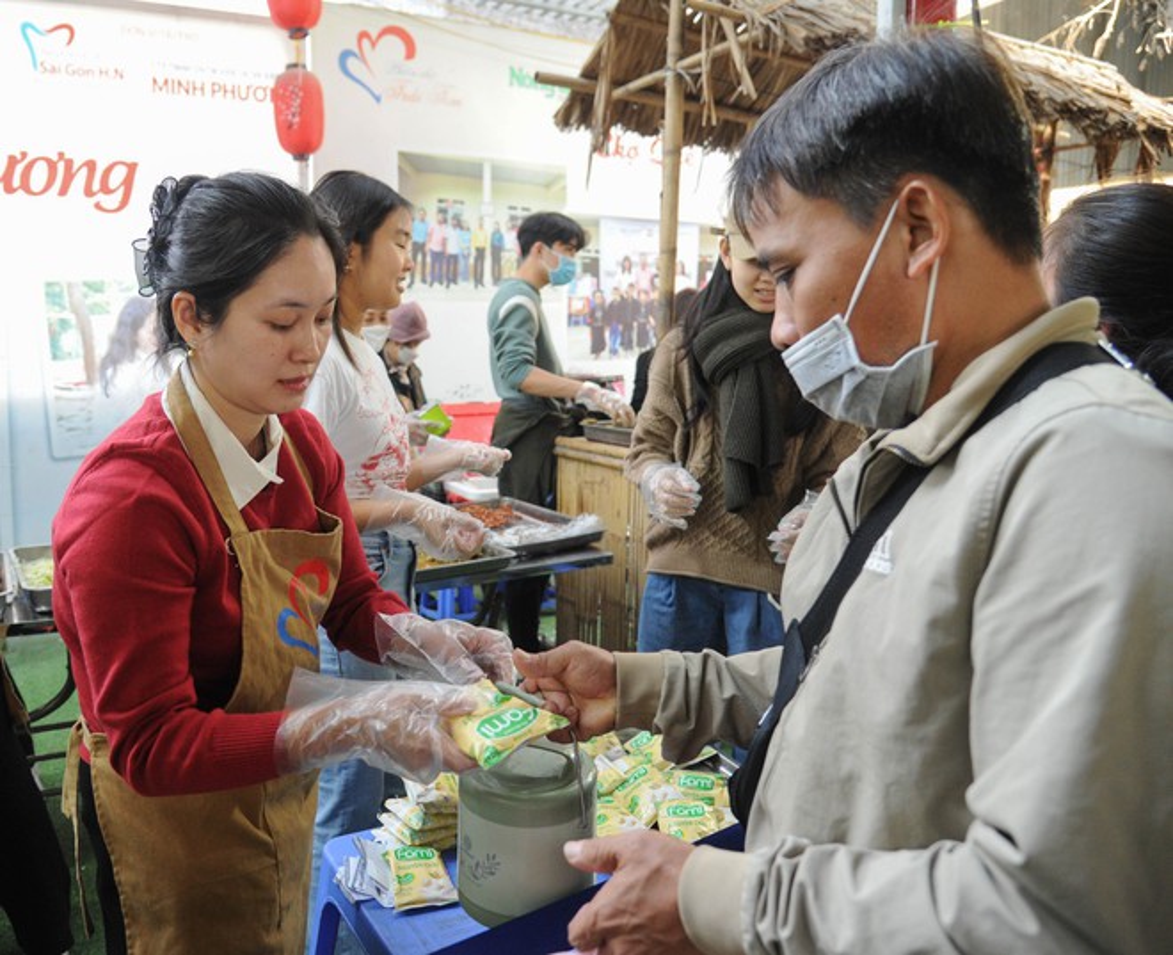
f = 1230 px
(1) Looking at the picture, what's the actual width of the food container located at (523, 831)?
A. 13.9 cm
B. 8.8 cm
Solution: A.
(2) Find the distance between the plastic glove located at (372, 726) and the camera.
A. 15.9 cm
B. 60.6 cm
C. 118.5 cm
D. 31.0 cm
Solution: C.
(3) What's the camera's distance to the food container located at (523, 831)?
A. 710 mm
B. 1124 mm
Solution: B.
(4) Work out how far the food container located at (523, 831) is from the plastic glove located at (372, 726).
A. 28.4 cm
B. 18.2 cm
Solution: B.
